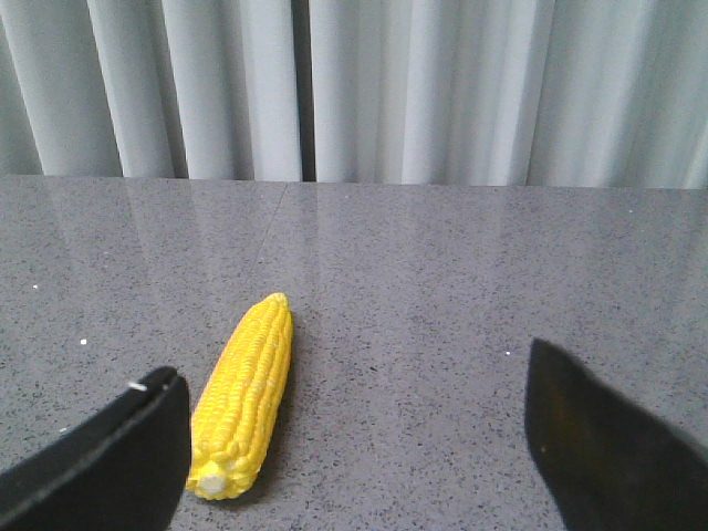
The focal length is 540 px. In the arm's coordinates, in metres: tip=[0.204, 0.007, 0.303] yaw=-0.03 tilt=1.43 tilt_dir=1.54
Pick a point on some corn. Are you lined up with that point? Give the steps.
Corn: at (237, 408)
Spot straight below the gripper: below the picture
Offset right in the picture ≈ -0.075 m
Offset up in the picture ≈ 0.143 m
Picture right, in the arm's axes = (cos(yaw), sin(yaw)) = (cos(-0.03), sin(-0.03)) = (1.000, -0.030)
Picture up, in the arm's axes = (-sin(yaw), cos(yaw)) = (0.030, 1.000)
Move = offset right × picture right + offset up × picture up = -0.075 × (1.000, -0.030) + 0.143 × (0.030, 1.000) = (-0.071, 0.145) m
Goal = tip + move = (0.204, 0.007) + (-0.071, 0.145) = (0.133, 0.152) m
Length of the move = √((-0.071)² + 0.145²) = 0.161 m
Lined up (within 0.02 m)? 0.161 ≥ 0.02, so no
